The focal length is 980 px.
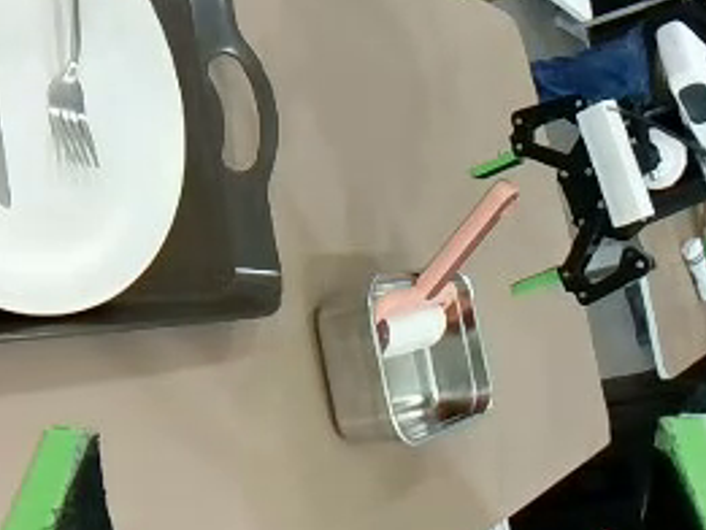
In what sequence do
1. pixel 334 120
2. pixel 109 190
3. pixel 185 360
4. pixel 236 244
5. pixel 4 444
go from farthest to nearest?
pixel 334 120 → pixel 236 244 → pixel 185 360 → pixel 109 190 → pixel 4 444

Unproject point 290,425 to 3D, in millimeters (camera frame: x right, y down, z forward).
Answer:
(-43, 111, 669)

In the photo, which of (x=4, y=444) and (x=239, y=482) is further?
(x=239, y=482)

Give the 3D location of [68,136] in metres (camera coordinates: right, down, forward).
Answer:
(-0.157, -0.069, 0.523)

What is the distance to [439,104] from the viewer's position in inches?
39.91

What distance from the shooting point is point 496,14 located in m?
1.25

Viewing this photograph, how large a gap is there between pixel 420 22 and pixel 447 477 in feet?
1.55

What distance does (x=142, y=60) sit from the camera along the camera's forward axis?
575mm

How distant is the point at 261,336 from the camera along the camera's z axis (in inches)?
26.05

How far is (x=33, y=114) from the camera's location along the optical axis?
0.50 m

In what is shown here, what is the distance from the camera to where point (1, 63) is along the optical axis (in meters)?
0.49

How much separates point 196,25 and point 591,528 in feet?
6.40

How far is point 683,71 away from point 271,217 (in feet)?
0.95

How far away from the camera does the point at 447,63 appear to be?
1.06 metres

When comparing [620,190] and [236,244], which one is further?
[236,244]

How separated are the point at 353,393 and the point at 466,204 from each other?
1.212 feet

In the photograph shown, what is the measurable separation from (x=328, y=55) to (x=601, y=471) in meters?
1.69

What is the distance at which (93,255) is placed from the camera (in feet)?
1.68

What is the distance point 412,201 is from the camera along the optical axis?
0.90 m

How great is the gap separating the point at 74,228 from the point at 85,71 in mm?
96

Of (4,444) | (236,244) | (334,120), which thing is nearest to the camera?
(4,444)

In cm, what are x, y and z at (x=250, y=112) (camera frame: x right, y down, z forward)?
(-7.5, -11.0, 70.5)

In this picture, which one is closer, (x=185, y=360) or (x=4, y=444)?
(x=4, y=444)
